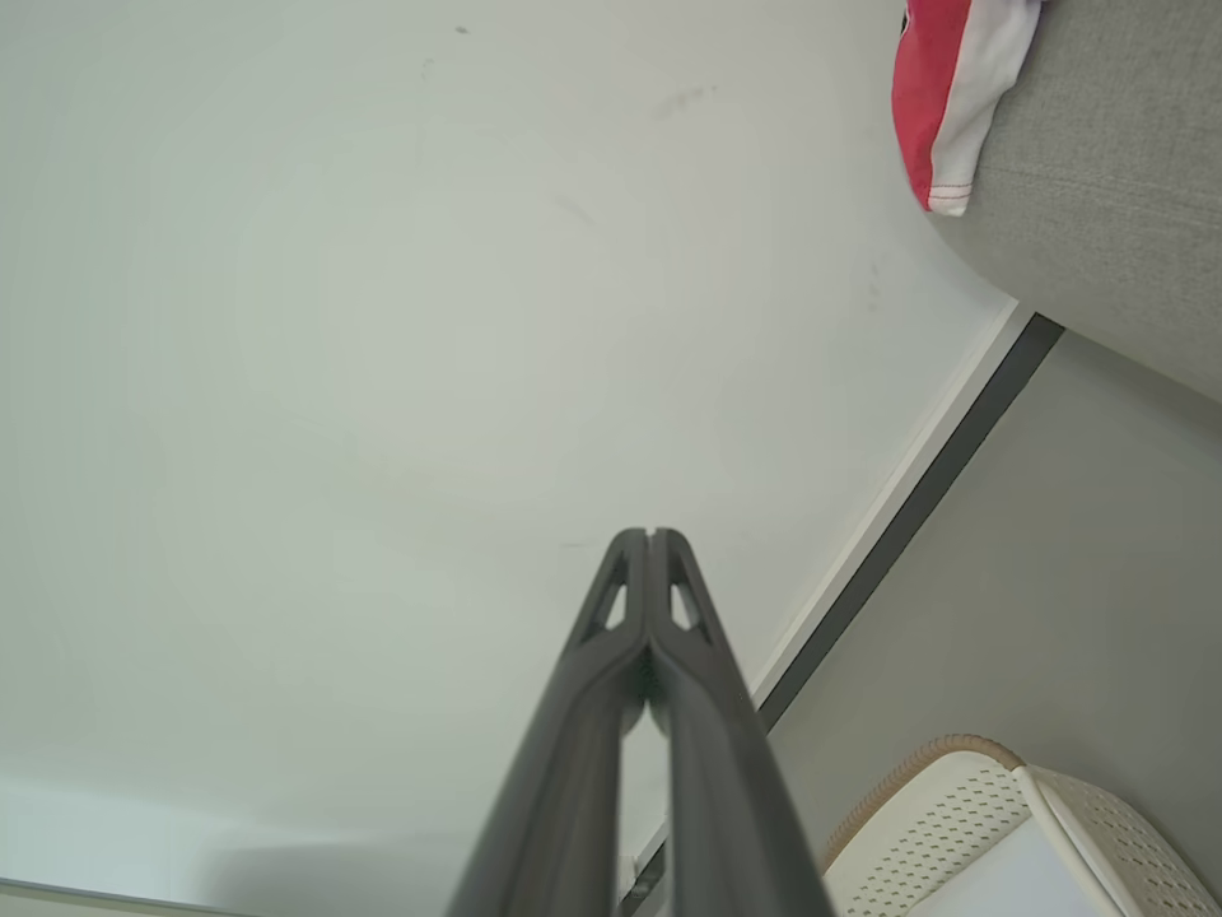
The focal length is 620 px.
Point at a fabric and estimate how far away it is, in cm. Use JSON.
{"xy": [968, 36], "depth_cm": 23.8}
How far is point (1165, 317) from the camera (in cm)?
22.9
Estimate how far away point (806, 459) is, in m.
0.650
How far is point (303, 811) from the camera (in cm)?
87.9
